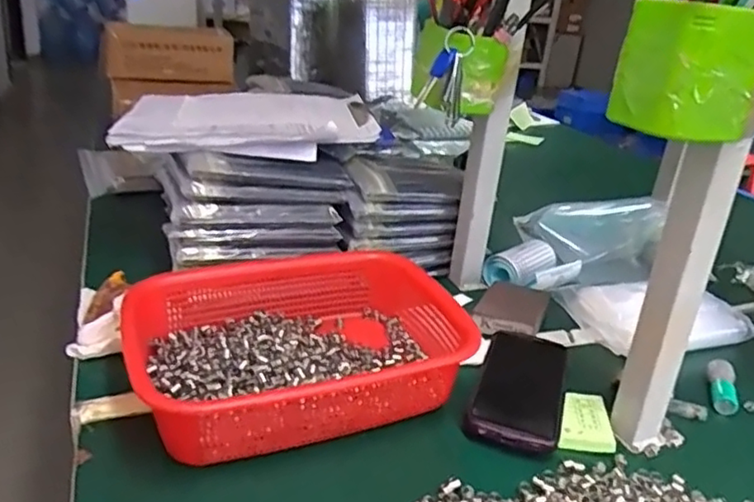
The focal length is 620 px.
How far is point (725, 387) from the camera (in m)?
0.604
